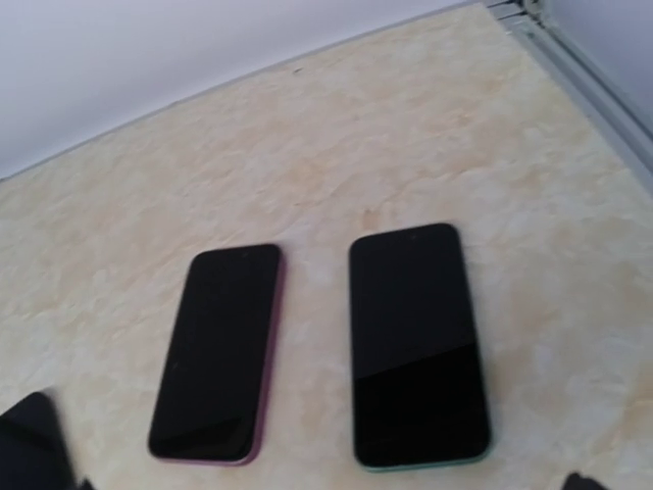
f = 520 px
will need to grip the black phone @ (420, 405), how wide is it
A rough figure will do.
About 69 millimetres, judging by the image.
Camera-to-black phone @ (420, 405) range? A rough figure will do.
Depth: 258 millimetres.
